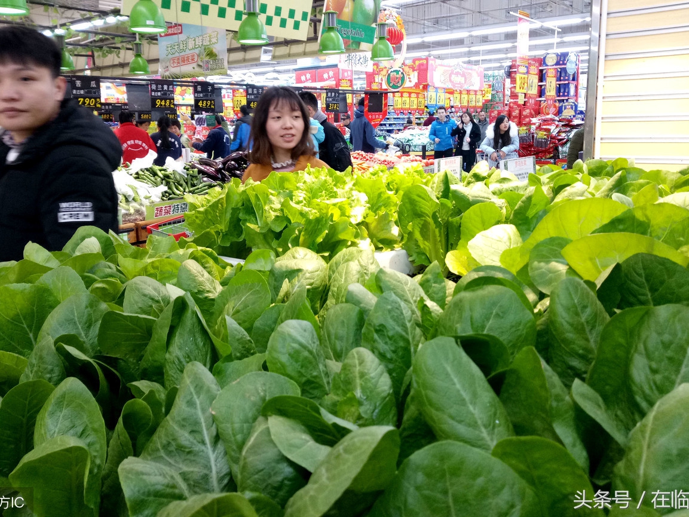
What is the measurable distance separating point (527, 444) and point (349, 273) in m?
0.47

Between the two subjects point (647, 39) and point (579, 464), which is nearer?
point (579, 464)

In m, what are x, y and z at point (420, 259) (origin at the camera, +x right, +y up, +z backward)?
(0.20, 0.00, -1.52)

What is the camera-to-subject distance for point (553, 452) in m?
0.40

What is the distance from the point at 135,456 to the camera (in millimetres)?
554

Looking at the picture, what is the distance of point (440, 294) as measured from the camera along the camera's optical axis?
76 centimetres

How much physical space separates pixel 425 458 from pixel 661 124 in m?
4.16

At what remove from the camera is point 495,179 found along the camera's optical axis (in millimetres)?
1869

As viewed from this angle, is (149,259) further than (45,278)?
Yes

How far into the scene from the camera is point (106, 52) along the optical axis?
14.1m

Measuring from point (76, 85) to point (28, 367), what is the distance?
6.90 meters

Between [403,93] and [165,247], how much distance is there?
14.3 m

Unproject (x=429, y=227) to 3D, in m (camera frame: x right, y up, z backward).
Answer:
(0.21, 0.08, -1.42)

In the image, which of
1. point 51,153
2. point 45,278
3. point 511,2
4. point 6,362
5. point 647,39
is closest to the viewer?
point 6,362

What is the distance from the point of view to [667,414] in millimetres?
418

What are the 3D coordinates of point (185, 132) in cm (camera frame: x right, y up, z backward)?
(-347, 275, -1245)

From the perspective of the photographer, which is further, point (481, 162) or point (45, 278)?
point (481, 162)

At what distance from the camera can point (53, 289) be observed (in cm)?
81

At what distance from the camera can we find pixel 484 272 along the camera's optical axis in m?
0.74

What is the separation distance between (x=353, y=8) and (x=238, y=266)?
6.92 meters

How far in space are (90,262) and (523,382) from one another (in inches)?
31.3

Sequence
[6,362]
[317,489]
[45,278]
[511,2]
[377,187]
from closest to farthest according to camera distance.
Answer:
[317,489], [6,362], [45,278], [377,187], [511,2]

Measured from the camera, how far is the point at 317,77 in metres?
15.6
